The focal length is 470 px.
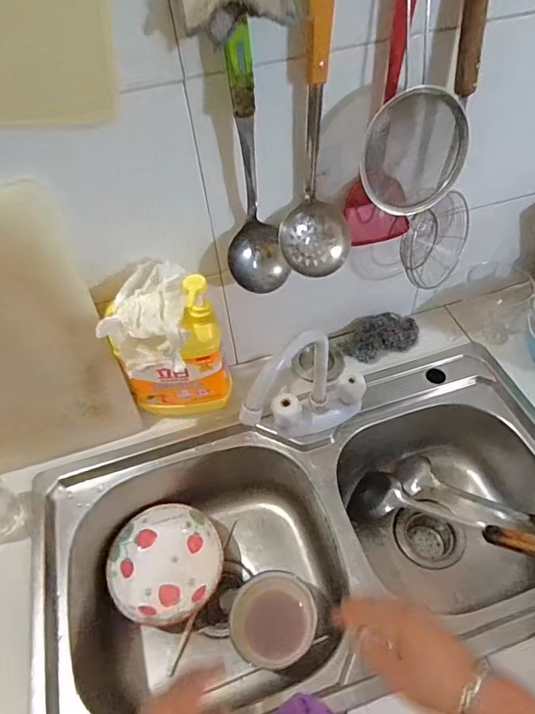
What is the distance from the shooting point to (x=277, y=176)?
727 mm

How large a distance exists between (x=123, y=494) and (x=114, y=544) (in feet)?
0.261

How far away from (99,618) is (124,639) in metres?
0.064

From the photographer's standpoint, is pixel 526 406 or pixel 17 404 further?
pixel 526 406

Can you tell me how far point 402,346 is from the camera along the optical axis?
2.586ft

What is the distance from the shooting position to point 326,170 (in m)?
0.585

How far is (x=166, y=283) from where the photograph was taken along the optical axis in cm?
59.6

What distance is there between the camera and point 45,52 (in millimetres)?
430

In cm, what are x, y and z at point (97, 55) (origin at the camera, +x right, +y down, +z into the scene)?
(-15.9, -28.2, 44.2)

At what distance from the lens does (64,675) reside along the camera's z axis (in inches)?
21.55

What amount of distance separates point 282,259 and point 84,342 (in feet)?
0.922

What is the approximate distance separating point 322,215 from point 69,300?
338 millimetres

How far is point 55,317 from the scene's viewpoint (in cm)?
58.1

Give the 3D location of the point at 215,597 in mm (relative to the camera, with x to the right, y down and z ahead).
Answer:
(-82, 384, 756)

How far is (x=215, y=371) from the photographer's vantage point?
0.664 m

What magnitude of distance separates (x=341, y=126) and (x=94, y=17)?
0.279 meters

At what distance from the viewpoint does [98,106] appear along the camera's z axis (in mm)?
478

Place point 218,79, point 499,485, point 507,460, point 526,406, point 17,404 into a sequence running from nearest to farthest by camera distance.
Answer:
1. point 218,79
2. point 17,404
3. point 526,406
4. point 499,485
5. point 507,460

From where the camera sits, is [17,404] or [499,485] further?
[499,485]

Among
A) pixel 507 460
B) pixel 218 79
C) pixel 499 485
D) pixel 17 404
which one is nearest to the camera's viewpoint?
pixel 218 79

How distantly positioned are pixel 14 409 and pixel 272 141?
525 mm

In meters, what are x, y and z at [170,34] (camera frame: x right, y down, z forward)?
(-0.090, -0.301, 0.442)

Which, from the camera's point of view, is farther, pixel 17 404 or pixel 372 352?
pixel 372 352
